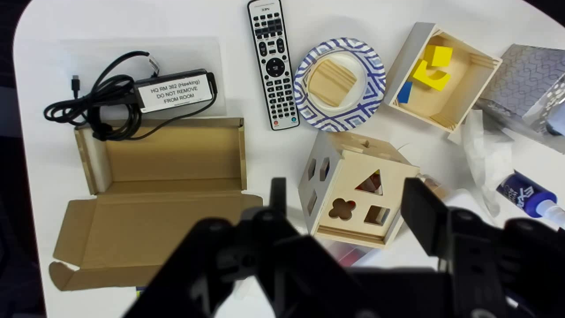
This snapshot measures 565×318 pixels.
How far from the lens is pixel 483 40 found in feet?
1.798

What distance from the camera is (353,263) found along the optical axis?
2.226 feet

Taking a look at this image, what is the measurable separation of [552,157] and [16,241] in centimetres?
175.8

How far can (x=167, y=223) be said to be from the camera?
52.4 centimetres

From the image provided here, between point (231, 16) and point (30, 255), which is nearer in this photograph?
point (231, 16)

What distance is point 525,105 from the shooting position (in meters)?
0.490

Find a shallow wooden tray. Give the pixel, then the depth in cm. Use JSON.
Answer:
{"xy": [404, 66], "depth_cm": 51.9}

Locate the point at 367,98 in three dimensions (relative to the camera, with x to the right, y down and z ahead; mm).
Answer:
(142, -106, 557)

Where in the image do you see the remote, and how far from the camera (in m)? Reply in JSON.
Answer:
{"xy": [274, 66], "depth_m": 0.519}

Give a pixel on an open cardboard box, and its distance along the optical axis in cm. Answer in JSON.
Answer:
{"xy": [176, 230], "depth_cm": 51.6}

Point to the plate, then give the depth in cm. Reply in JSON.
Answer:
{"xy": [373, 66], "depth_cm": 52.4}

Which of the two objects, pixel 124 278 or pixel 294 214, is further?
pixel 294 214

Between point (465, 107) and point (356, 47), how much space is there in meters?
0.214

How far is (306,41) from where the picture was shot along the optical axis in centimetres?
52.3

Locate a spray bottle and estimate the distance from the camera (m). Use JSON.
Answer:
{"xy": [520, 192], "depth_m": 0.537}

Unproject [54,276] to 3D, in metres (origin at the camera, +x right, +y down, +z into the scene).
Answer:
(-0.341, 0.172, 0.479)

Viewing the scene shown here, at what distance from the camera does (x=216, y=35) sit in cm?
50.5

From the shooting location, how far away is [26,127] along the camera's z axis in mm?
530

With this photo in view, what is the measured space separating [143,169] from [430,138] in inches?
21.11

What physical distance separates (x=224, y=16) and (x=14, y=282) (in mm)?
1627

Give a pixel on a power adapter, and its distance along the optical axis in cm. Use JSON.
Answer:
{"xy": [175, 92], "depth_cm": 47.1}

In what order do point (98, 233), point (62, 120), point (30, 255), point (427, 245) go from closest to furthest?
point (427, 245) → point (62, 120) → point (98, 233) → point (30, 255)

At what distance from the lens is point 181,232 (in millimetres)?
514
